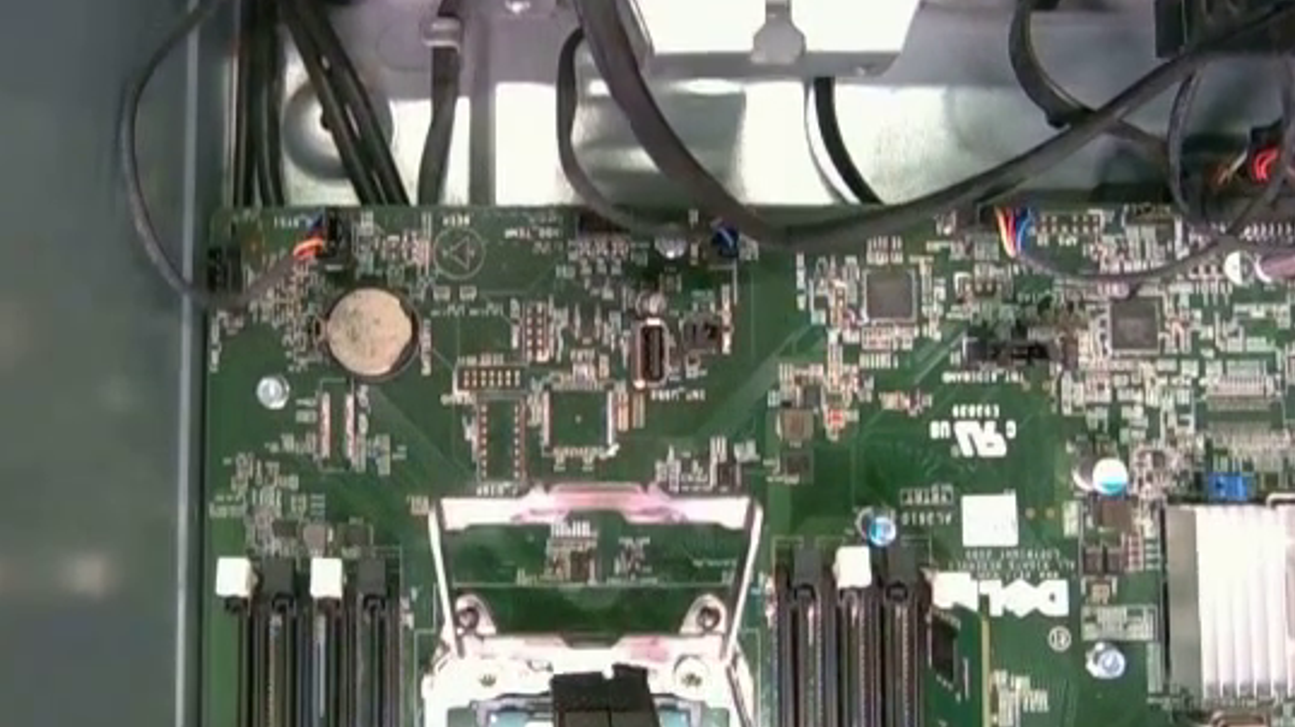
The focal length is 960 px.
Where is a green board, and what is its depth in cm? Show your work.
Location: (448, 415)
Edge pixels: (207, 527), (1164, 543)
Apparent size = sqrt((1164 - 207)^2 + (543 - 527)^2) = 957 px
Real size ≈ 22.5 cm
Distance = focal length * real size / apparent size = 960 * 22.5 / 957 = 22.6 cm
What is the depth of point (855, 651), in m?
0.218
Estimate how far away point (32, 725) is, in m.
0.156
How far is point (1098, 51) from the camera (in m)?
0.243
